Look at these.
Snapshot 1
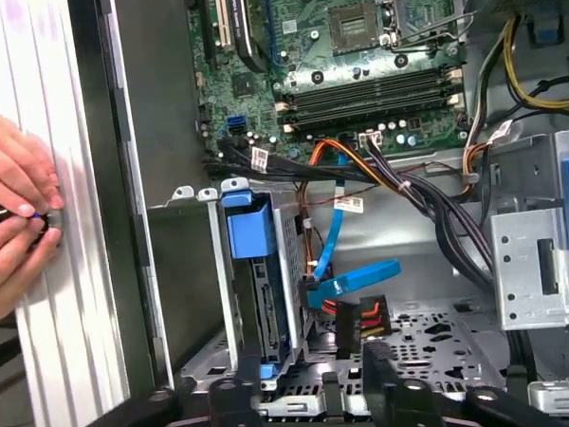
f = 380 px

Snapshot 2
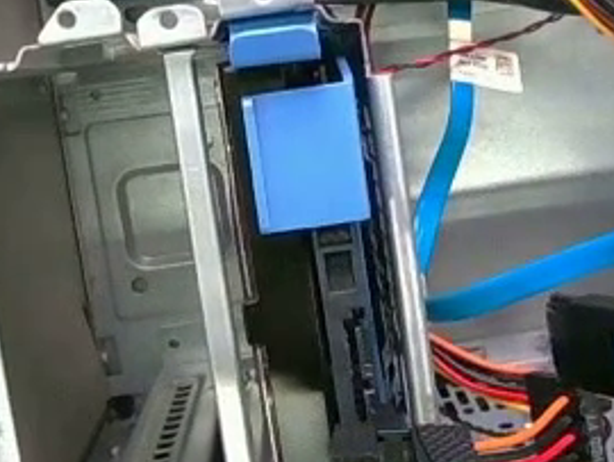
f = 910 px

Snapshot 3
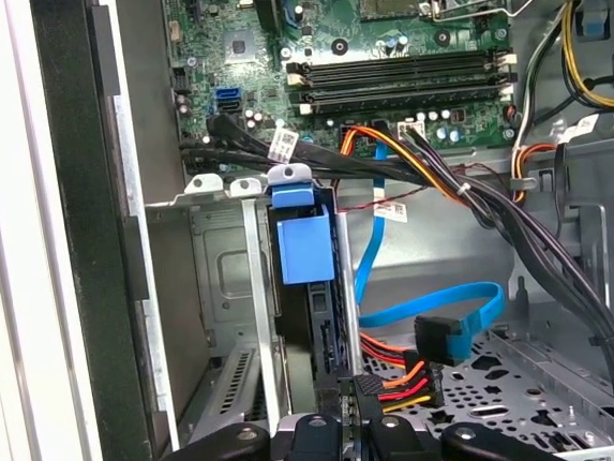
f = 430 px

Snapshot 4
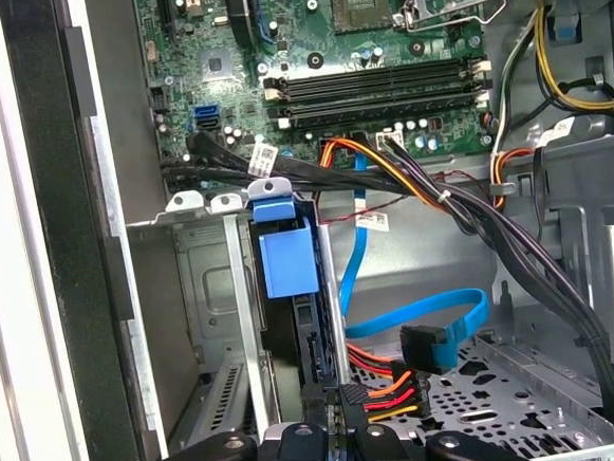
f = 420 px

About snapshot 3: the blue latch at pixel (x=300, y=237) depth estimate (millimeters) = 171
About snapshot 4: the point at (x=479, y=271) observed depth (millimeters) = 336
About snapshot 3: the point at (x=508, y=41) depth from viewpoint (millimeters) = 304
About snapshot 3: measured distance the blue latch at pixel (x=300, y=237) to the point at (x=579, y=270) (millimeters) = 154
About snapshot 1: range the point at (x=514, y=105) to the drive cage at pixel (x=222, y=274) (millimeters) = 284
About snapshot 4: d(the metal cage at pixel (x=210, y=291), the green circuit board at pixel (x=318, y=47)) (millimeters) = 196
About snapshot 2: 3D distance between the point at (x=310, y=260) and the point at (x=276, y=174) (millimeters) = 19
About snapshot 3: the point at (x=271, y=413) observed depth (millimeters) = 181
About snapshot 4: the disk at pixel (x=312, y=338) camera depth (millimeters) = 176
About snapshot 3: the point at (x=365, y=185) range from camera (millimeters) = 292
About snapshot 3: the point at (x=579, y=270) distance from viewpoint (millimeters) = 217
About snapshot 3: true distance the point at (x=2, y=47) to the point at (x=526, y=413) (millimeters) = 425
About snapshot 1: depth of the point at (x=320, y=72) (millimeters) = 344
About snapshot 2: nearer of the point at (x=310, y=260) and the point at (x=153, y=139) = point at (x=310, y=260)
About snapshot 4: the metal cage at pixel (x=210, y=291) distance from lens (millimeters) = 319
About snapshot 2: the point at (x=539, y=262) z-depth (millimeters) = 220
